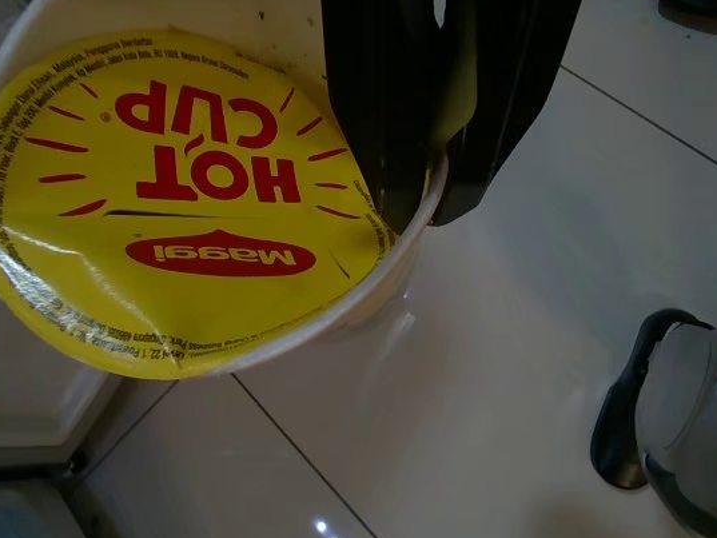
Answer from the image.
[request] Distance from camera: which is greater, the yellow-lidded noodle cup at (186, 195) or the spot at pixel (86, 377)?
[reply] The spot at pixel (86, 377), it's more distant.
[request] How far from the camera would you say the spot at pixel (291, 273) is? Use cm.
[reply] 11 centimetres.
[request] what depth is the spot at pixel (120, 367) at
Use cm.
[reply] Roughly 8 centimetres.
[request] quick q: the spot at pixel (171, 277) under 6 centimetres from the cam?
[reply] No.
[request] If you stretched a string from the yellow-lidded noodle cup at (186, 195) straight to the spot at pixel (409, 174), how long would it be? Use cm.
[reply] Best guess: 5 centimetres.
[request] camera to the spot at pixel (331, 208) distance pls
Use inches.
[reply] Roughly 5 inches.
